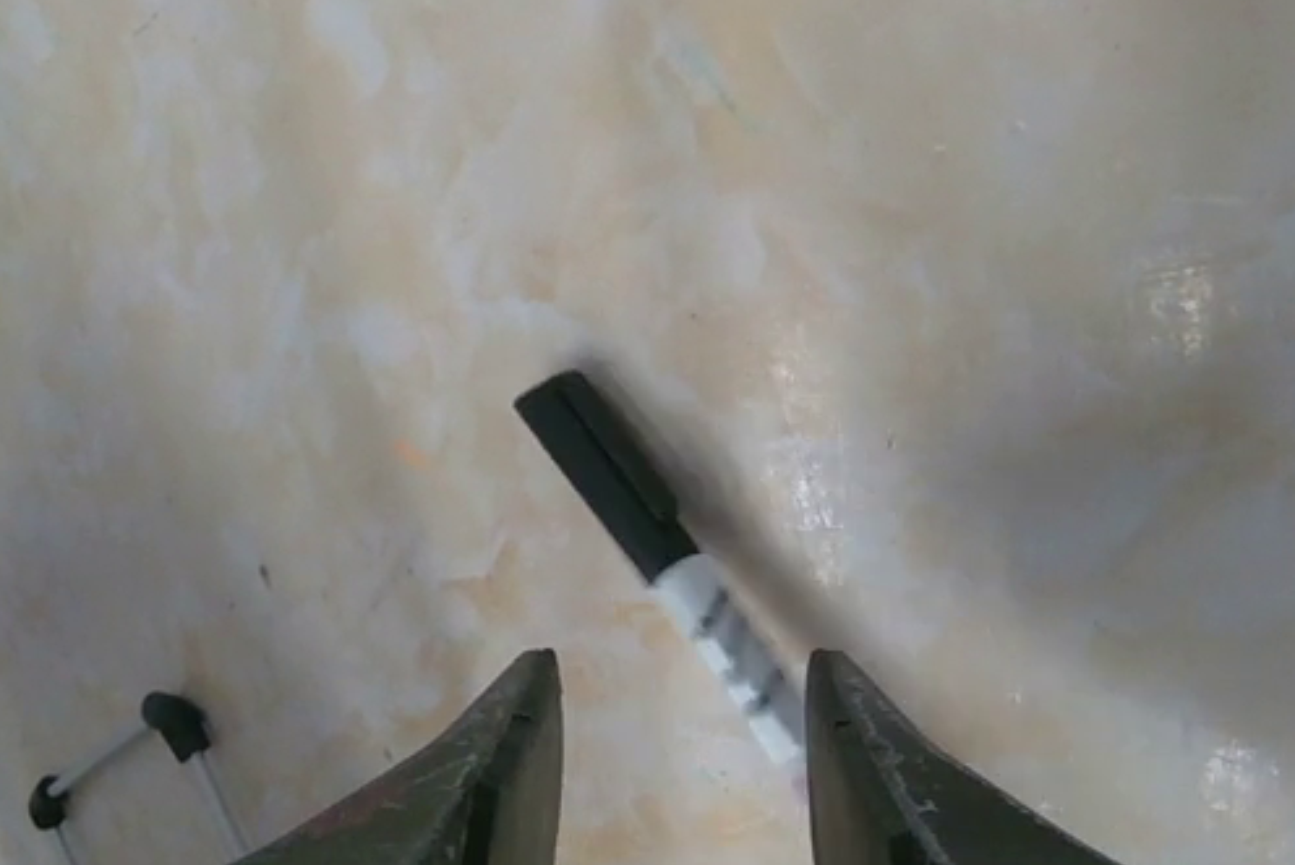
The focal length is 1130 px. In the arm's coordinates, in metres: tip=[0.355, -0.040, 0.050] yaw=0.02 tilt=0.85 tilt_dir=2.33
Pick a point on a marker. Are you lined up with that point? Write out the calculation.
Marker: pixel (643, 526)
Where the gripper would land if it went straight down: (830, 602)
Error right in the picture: about -0.031 m
Error up in the picture: about 0.009 m
Picture right, in the arm's axes = (cos(yaw), sin(yaw)) = (cos(0.02), sin(0.02)) = (1.000, 0.020)
Picture up, in the arm's axes = (-sin(yaw), cos(yaw)) = (-0.020, 1.000)
Move = error right * picture right + error up * picture up = -0.031 * (1.000, 0.020) + 0.009 * (-0.020, 1.000) = (-0.031, 0.008) m
New position = tip + move = (0.355, -0.040) + (-0.031, 0.008) = (0.324, -0.032) m
Length of the move = sqrt((-0.031)^2 + 0.008^2) = 0.032 m
Lined up (within 0.02 m)? 0.032 >= 0.02, so no
